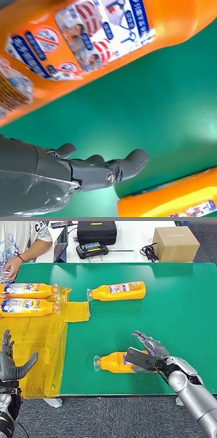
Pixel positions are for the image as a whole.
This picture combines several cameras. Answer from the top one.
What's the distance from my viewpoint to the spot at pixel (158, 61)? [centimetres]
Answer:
22.1cm
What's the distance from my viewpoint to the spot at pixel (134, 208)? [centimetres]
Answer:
36.4cm
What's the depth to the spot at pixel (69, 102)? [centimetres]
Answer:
23.7cm
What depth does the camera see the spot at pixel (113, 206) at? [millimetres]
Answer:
424mm
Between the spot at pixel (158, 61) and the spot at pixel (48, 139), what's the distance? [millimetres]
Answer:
177mm
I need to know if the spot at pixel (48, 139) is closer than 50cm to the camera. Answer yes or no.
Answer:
yes
